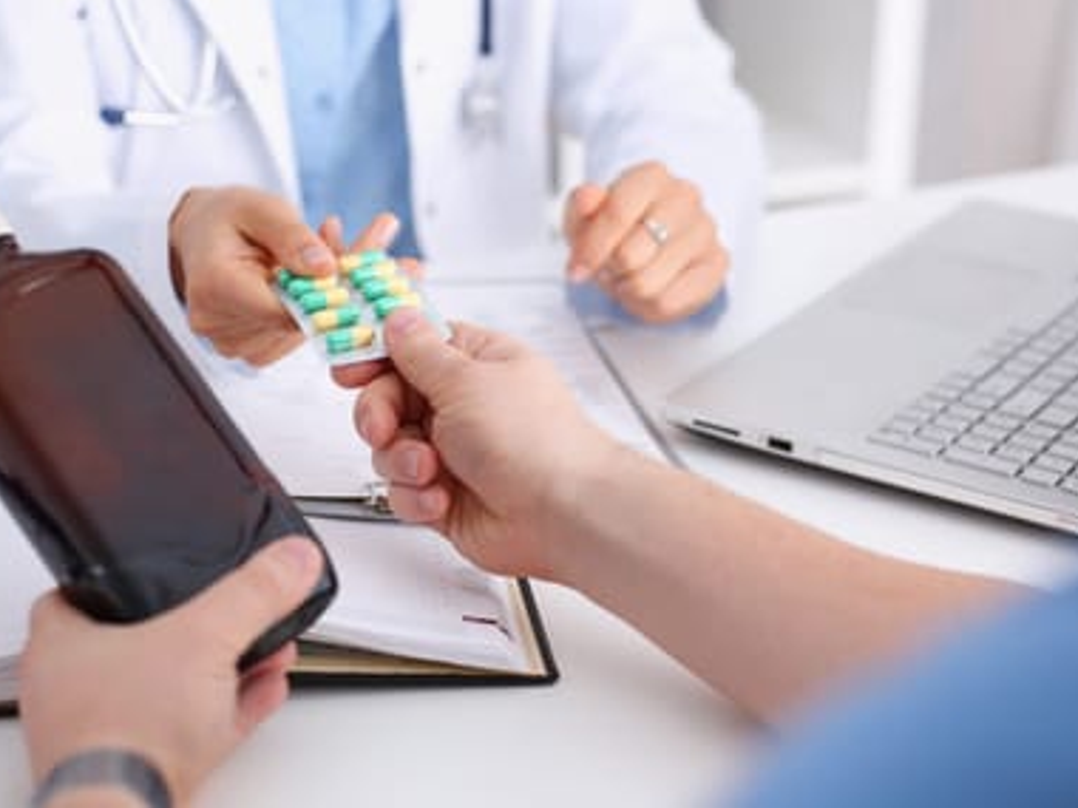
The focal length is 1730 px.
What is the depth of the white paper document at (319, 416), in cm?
84.6
